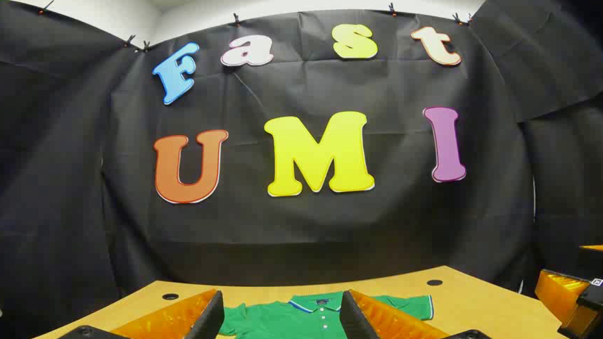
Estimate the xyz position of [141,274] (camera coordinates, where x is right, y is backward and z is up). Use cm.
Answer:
(-63.0, -62.2, -44.5)

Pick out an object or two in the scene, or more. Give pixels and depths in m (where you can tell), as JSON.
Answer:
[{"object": "black cloth wall", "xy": [58, 149]}, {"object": "light wooden table", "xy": [480, 311]}, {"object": "blue-and-white trimmed collar", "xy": [304, 305], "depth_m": 0.466}]

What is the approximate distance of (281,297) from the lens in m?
0.55

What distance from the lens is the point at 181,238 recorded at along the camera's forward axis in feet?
2.17

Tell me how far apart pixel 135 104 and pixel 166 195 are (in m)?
0.47

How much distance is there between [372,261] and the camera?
67.5 centimetres

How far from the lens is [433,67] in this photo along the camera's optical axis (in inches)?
31.79

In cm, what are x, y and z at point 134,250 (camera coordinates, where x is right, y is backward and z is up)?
(-64.9, -64.0, -33.2)

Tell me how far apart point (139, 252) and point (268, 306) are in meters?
0.56

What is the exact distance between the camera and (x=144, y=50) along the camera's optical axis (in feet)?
2.50

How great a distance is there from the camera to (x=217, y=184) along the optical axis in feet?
2.31

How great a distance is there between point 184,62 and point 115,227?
0.80 meters

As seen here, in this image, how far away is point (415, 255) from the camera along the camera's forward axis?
68.2cm

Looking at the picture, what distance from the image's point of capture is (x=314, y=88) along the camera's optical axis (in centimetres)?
75.0

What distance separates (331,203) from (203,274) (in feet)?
1.71

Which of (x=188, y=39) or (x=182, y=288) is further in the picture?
(x=188, y=39)
